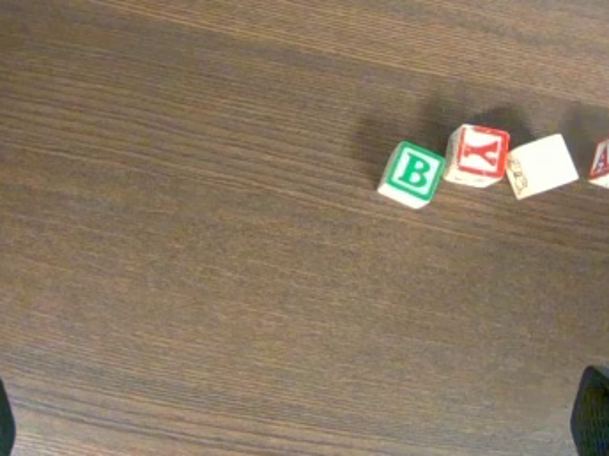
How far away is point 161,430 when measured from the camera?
36.2 cm

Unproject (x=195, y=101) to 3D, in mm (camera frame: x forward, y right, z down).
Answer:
(383, -74, -85)

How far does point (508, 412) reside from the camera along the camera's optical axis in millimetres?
367

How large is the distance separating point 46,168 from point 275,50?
0.172 m

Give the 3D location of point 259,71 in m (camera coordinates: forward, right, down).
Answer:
(0.387, -0.031, -0.107)

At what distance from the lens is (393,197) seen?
36.8 cm

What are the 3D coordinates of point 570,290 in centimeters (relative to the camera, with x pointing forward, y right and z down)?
(37.6, 17.2, 4.0)

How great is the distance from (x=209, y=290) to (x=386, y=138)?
15.3 cm

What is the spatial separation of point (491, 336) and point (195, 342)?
7.41 inches

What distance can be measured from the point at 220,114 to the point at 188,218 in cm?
7.3

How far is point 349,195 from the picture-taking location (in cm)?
37.9

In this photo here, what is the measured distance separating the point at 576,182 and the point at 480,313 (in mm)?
109

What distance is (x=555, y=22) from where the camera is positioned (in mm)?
394

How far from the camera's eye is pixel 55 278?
0.369 metres

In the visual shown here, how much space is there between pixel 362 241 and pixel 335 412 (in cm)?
10.9

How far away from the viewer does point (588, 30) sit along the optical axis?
39.4 centimetres

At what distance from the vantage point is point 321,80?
0.387 metres

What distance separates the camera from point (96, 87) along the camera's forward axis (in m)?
0.383

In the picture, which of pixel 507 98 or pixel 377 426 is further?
pixel 507 98
